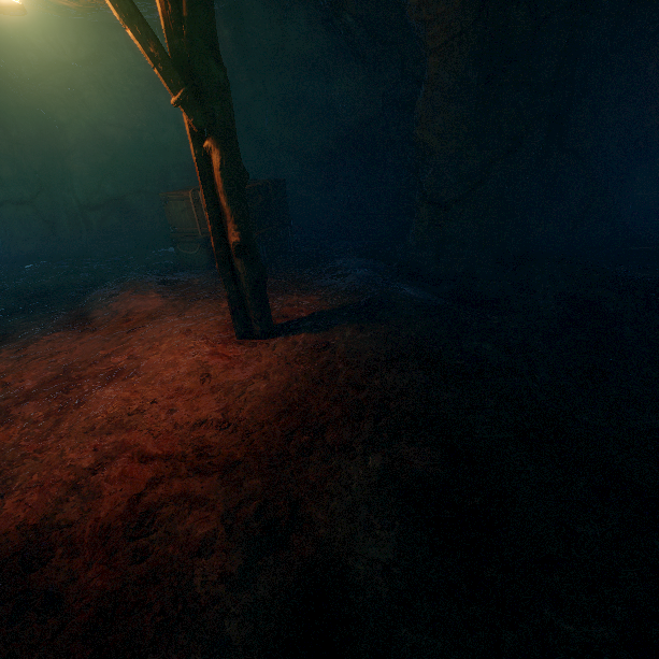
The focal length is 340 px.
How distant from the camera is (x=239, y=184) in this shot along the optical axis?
4.00m

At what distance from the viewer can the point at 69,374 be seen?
4.39 meters

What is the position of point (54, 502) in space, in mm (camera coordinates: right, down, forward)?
(-2185, 1376, 2734)

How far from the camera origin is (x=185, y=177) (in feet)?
35.1

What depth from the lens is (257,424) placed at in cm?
331

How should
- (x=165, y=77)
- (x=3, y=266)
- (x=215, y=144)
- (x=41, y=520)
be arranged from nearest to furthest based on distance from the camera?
1. (x=41, y=520)
2. (x=165, y=77)
3. (x=215, y=144)
4. (x=3, y=266)

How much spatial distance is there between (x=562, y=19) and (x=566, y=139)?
193 cm

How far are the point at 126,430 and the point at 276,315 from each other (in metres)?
2.74

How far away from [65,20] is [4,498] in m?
9.96

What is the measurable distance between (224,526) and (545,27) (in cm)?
792

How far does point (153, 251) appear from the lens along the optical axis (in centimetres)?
1014

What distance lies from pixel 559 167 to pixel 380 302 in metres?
4.99

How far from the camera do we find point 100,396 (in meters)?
3.91

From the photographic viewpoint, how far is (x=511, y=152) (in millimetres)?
6033

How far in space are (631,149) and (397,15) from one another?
6562mm

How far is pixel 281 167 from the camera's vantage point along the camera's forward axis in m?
11.1

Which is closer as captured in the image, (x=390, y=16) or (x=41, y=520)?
(x=41, y=520)

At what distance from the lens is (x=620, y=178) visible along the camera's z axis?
27.3ft

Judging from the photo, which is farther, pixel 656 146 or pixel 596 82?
pixel 656 146

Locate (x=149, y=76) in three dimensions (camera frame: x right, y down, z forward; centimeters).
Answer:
(-475, -669, 925)

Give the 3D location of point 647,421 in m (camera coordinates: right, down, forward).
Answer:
(2.77, 0.80, 2.96)

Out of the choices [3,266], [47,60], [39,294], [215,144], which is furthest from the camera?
[3,266]
